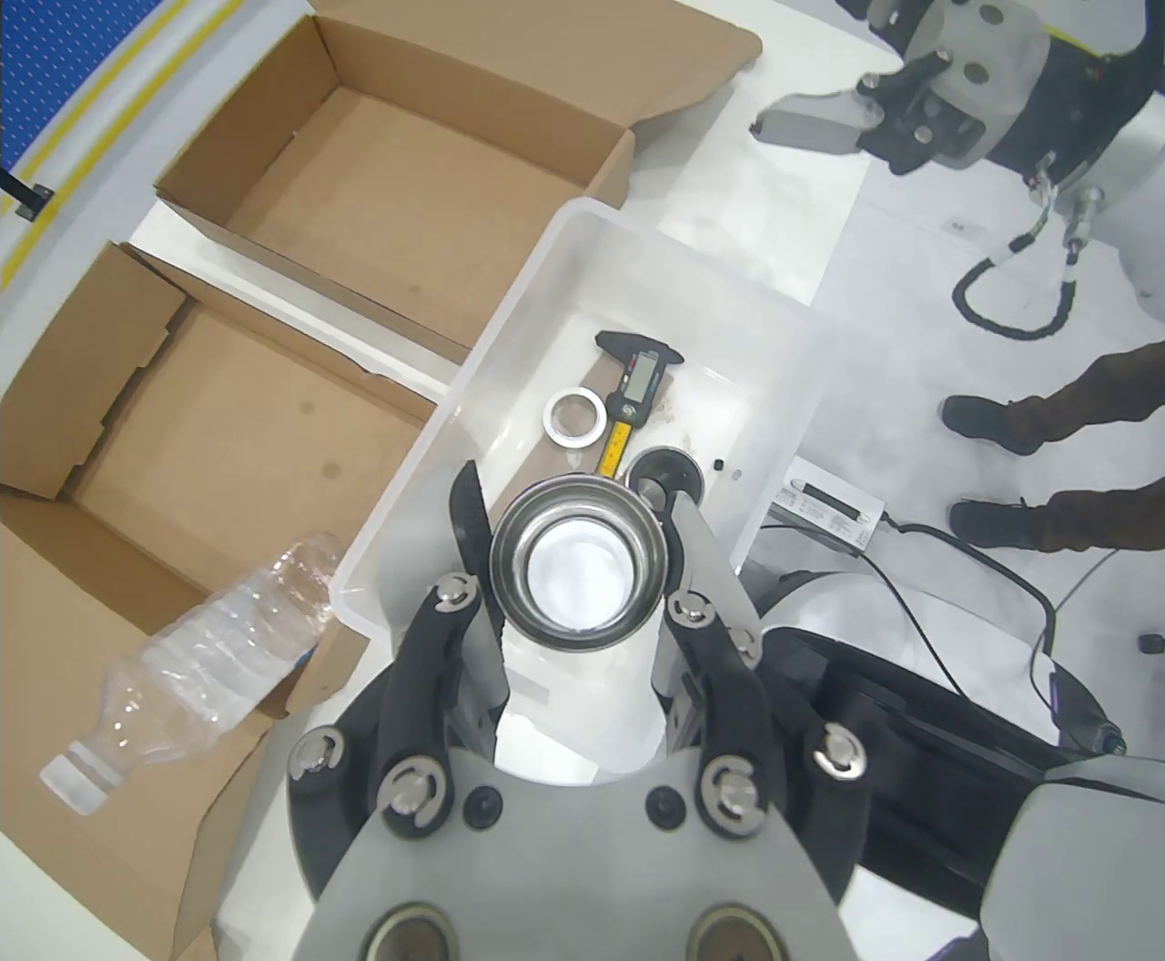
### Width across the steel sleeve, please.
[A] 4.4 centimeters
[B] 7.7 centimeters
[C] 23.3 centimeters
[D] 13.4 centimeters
[A]

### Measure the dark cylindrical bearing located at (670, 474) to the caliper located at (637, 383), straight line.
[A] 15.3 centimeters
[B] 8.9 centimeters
[B]

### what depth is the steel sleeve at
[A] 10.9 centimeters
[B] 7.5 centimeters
[A]

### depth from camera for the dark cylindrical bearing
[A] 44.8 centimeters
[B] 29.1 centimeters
[B]

